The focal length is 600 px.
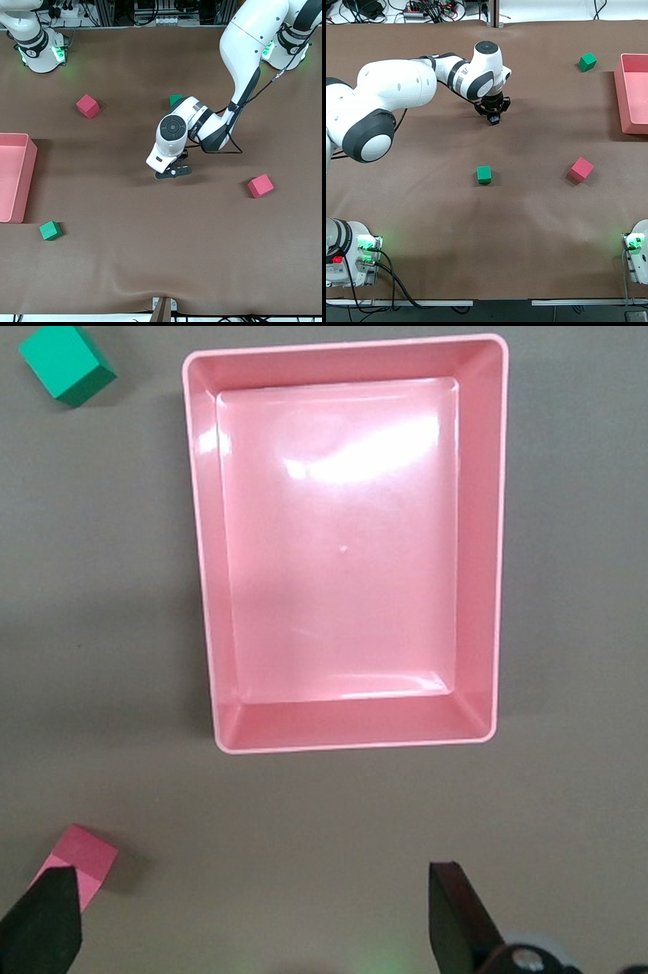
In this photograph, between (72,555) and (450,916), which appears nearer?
(450,916)

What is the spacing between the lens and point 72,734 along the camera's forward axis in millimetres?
605

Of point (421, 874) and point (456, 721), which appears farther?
point (421, 874)

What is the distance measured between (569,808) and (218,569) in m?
0.446

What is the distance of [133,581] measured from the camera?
568 mm

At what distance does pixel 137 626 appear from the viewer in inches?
22.79

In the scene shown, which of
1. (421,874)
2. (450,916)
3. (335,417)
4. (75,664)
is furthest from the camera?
(421,874)

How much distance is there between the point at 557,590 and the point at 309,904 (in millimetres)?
428

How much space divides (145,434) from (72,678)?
25.0cm

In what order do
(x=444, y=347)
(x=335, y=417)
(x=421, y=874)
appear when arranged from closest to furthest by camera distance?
(x=444, y=347) < (x=335, y=417) < (x=421, y=874)

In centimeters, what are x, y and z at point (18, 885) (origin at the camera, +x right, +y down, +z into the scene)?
(-34.5, 26.7, 64.9)

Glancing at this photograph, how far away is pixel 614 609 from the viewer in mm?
591

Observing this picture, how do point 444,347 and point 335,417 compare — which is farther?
point 335,417

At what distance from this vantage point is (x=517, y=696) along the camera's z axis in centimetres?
61.1

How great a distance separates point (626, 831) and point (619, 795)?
0.152 feet

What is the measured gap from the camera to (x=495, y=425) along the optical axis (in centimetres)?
46.4

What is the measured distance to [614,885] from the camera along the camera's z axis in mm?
672

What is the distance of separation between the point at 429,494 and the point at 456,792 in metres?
0.309

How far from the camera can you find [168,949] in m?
0.676

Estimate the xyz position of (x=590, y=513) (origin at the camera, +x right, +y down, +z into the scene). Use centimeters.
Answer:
(24.9, -12.7, 56.7)

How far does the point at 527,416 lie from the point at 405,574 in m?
0.177

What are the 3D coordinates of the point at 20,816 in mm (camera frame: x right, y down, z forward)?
(-331, 182, 627)

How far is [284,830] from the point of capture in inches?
25.25
